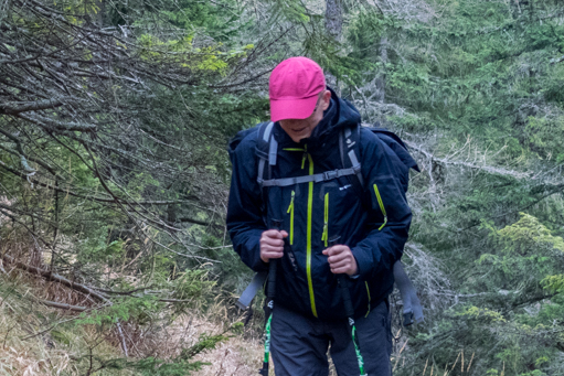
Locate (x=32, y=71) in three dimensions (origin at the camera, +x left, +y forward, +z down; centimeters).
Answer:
(197, 694, -93)

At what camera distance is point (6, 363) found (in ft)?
16.7

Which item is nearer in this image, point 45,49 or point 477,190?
point 45,49

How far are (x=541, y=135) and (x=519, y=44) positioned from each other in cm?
209

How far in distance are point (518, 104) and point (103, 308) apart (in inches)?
628

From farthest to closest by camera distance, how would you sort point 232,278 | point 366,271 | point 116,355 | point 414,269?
1. point 414,269
2. point 232,278
3. point 116,355
4. point 366,271

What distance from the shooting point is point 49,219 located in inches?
284

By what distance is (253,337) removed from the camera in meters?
12.9

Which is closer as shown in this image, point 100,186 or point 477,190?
point 100,186

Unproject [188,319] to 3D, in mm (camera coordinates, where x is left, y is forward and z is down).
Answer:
(979, 9248, 1374)

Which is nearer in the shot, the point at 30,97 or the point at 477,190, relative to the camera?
the point at 30,97

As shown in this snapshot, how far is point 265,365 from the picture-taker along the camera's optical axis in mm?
4579

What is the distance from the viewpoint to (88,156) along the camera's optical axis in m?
7.08

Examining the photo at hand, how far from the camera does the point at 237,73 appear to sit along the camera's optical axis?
262 inches

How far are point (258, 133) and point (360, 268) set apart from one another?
85 centimetres

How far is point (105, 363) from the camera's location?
5.40 meters

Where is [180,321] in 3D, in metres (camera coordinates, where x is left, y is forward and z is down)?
(1.03, 8.98, 1.36)

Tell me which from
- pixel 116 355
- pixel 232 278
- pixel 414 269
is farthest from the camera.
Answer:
pixel 414 269

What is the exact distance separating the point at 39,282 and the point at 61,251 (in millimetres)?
337

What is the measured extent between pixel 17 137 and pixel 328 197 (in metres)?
3.73

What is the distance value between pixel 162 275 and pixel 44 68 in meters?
1.97

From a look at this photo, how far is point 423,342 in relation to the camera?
16.8 m

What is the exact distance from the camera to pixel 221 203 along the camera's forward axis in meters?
6.69
